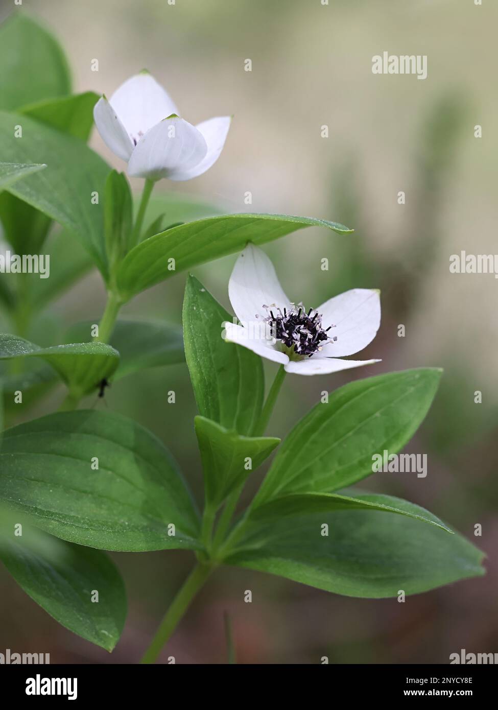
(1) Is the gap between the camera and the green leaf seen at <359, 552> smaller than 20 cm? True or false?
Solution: True
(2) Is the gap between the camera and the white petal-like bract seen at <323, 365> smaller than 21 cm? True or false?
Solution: True
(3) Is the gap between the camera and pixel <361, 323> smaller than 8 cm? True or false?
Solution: False
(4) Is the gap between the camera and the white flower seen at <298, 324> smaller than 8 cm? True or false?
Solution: False
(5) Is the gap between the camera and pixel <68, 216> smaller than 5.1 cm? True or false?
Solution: False
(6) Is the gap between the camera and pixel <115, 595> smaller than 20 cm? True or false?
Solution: True
